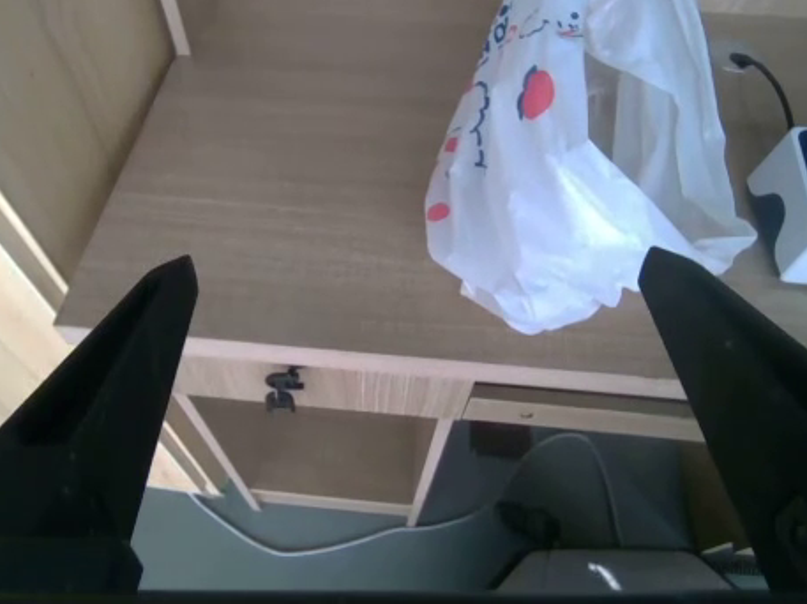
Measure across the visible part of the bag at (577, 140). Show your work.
Physical size ≈ 23.6 cm
Edge pixels: (431, 176), (717, 106)
Size in pixels = sqrt((717 - 431)^2 + (176 - 106)^2) = 294 px
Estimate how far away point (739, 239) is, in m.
0.391
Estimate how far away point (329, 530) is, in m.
1.042
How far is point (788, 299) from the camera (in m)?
0.457
